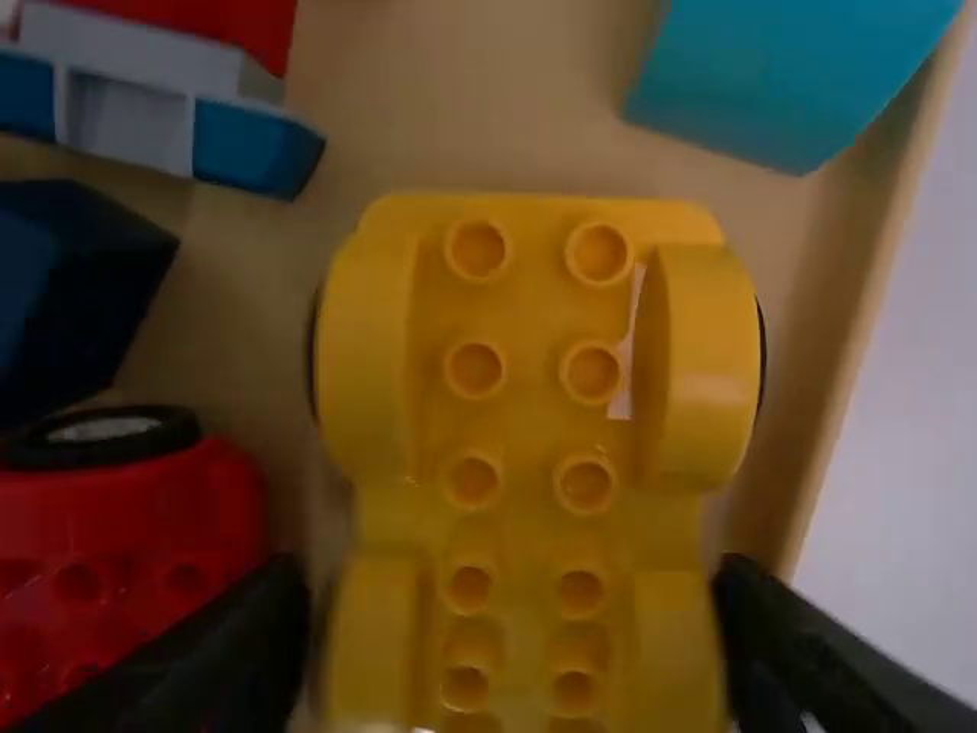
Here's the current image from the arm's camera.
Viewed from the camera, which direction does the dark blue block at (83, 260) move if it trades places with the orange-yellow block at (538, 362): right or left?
right
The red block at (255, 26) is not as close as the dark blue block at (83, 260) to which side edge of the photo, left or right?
left
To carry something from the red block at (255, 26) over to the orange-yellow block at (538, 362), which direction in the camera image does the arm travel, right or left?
right
